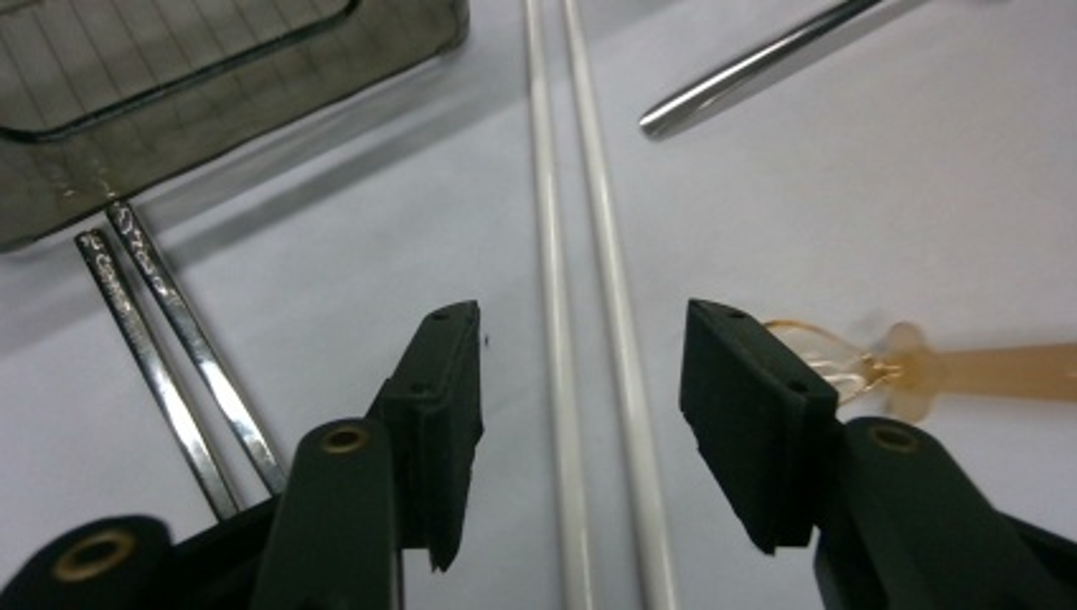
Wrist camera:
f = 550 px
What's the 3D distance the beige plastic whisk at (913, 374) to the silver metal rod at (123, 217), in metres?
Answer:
In the real scene, the beige plastic whisk at (913, 374) and the silver metal rod at (123, 217) are separated by 0.221 m, point to point.
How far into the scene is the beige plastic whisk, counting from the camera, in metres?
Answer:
The beige plastic whisk sits 0.152 m from the camera.
